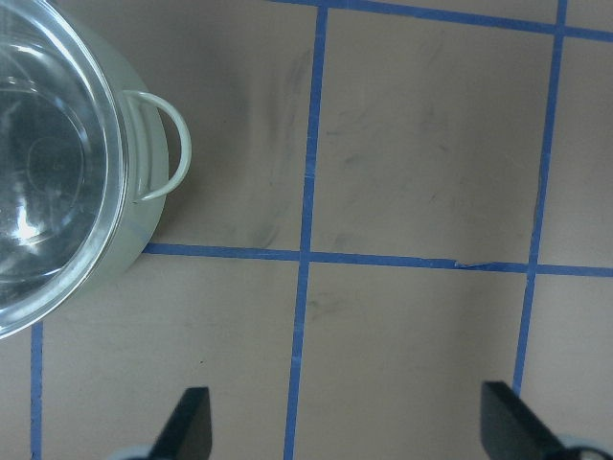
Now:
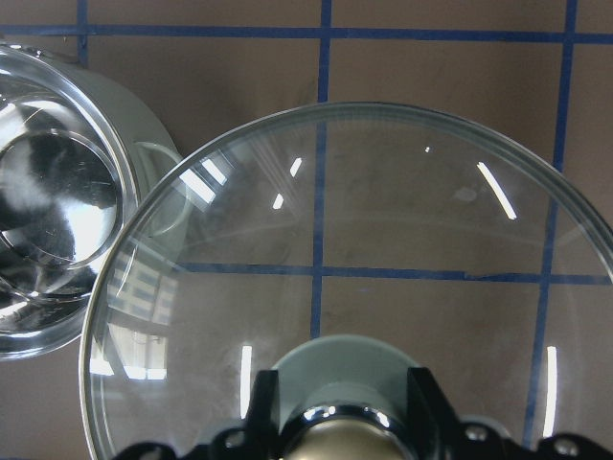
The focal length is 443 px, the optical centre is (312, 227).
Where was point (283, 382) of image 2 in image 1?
moved
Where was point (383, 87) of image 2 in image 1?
[381, 64]
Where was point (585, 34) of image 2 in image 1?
[574, 28]
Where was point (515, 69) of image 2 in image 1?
[510, 56]
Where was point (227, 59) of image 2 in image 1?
[216, 20]
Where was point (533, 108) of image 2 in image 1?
[525, 97]
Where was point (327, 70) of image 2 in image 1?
[323, 41]
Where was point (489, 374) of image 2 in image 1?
[475, 364]
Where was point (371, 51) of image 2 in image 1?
[370, 25]
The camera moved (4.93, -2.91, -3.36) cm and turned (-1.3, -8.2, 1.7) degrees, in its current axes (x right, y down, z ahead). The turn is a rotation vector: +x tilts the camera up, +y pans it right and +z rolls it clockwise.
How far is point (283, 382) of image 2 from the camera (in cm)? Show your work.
Match in image 1: it moved, so can't triangulate
Depth ≈ 14.7 cm
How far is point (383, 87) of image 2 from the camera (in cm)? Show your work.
Match in image 1: (381, 64)
Lens distortion: small
Corrected for the turn = (381, 64) rotated by (1.3, 8.2, -1.7) degrees = (443, 44)
Shift in x = 443 - 383 = 60 px
Pixels from centre = 443 - 312 = 131 px
Depth = (focal length · move right - pixels from centre · move ahead) / shift = (443 · 4.93 - 131 · (-3.36)) / 60 = (2183.99 - (-440.16)) / 60 = 2624.15 / 60 = 43.7 cm
